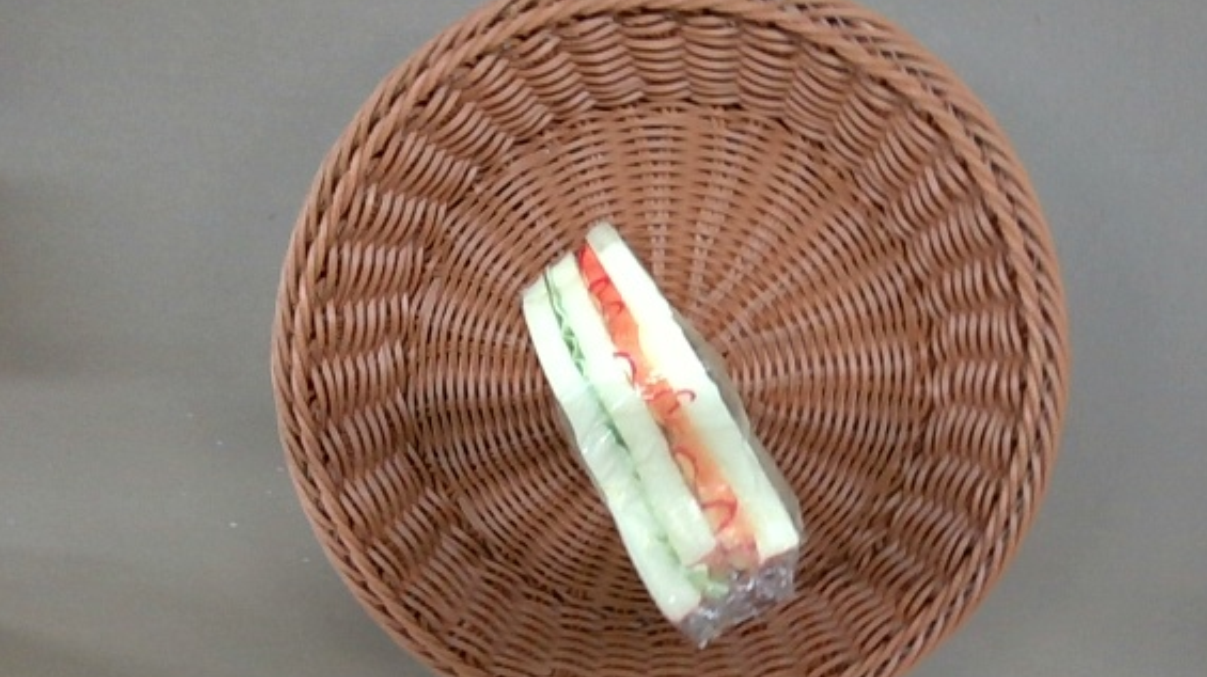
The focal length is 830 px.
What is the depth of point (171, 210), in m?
0.347
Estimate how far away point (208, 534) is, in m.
0.380
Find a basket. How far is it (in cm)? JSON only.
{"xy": [814, 189], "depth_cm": 32.6}
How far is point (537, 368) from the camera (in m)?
0.343
